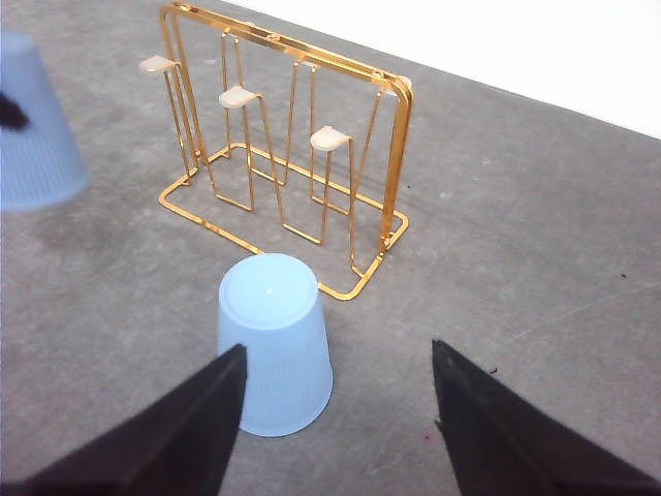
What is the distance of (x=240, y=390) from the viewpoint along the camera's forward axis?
4.44 inches

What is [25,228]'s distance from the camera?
43.2 centimetres

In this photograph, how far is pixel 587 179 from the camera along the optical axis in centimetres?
54.3

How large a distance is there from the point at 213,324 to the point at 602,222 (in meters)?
0.404

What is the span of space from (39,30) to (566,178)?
0.788 metres

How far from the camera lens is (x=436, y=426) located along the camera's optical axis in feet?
1.081

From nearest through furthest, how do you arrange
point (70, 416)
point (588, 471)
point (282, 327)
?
point (588, 471) < point (282, 327) < point (70, 416)

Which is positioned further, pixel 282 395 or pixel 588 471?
pixel 282 395

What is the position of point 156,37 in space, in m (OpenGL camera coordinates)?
(-0.283, 0.324, -0.728)

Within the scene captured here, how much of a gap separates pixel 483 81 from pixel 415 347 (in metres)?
0.480

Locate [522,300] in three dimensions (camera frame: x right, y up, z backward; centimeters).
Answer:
(16.1, -4.7, -41.3)

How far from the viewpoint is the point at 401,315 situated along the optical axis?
393mm

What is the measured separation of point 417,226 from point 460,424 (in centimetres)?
37.7

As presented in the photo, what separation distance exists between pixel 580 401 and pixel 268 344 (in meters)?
0.246

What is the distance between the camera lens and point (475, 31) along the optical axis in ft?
2.152

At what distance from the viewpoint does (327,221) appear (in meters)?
0.466

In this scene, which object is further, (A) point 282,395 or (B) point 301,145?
(B) point 301,145

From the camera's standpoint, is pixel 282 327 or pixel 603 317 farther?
pixel 603 317

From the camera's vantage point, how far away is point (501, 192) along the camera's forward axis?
0.516 m

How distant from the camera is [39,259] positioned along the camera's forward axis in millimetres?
408

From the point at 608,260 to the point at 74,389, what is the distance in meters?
0.471

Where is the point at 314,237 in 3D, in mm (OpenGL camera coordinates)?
(-24, 9, -450)

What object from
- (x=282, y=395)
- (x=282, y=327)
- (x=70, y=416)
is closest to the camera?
(x=282, y=327)
